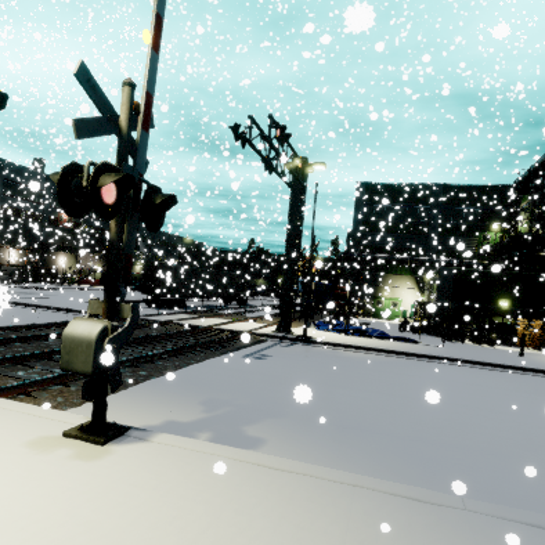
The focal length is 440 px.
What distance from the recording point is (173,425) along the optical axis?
7821 mm

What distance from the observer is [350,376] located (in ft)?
46.9

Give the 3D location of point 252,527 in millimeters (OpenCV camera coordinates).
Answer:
(-205, 2520, 4258)

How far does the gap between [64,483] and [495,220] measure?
164 ft

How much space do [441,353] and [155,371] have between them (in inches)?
573

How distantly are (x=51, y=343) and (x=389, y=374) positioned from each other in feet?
37.9

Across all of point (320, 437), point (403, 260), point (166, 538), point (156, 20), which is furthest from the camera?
point (403, 260)

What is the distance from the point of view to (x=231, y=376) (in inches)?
489

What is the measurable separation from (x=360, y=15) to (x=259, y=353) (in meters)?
16.4

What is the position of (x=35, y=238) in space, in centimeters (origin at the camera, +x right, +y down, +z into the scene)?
(-3264, -456, 5932)

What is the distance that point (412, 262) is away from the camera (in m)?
47.6

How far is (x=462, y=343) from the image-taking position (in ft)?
93.6

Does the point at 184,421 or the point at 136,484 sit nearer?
the point at 136,484

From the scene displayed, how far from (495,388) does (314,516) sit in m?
12.5

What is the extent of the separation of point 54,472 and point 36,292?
40.8 m

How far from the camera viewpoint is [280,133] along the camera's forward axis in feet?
54.4

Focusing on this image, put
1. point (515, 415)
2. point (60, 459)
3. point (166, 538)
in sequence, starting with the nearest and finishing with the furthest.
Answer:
point (166, 538), point (60, 459), point (515, 415)

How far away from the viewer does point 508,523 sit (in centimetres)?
499

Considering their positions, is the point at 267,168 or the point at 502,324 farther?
the point at 502,324

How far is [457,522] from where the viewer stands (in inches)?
193

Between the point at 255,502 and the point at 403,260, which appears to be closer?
the point at 255,502

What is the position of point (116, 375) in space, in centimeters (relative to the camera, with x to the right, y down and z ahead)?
(-217, 144, 600)

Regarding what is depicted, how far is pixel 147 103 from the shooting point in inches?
271
